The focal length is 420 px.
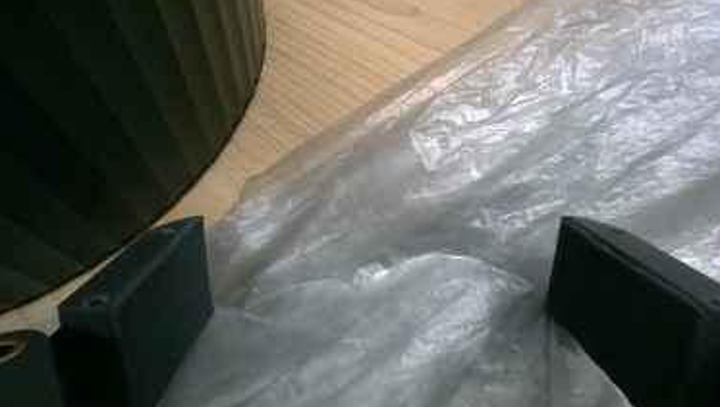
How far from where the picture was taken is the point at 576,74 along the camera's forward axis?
14.1cm

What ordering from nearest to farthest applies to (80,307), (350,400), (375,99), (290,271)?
(80,307) < (350,400) < (290,271) < (375,99)

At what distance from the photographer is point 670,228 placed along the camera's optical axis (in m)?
0.112

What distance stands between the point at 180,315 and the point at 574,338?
74 mm

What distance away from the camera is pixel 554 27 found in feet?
0.499

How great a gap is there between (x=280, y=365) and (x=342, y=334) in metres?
0.015

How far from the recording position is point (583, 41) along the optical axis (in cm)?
14.9

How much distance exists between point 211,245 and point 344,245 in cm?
3.4

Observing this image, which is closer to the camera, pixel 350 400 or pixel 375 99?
pixel 350 400

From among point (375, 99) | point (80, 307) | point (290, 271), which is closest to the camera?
point (80, 307)

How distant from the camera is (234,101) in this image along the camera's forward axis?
0.120 meters

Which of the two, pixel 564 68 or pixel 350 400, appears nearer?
pixel 350 400

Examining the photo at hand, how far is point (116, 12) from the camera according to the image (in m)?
0.072

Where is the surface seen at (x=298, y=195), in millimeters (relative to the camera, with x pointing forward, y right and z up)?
(115, -17, 2)

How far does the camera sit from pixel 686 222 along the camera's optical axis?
0.373ft

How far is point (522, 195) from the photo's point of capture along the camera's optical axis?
11.6cm

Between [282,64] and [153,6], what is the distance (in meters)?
0.063

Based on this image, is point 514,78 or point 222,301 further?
point 514,78

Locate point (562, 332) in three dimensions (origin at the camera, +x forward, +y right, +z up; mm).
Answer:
(85, 41, -26)

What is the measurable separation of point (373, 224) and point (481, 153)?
40mm

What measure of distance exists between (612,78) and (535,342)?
100 millimetres

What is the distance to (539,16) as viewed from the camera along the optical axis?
0.155m

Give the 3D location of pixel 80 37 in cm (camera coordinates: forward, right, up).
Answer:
(6.9, -4.7, 2.8)
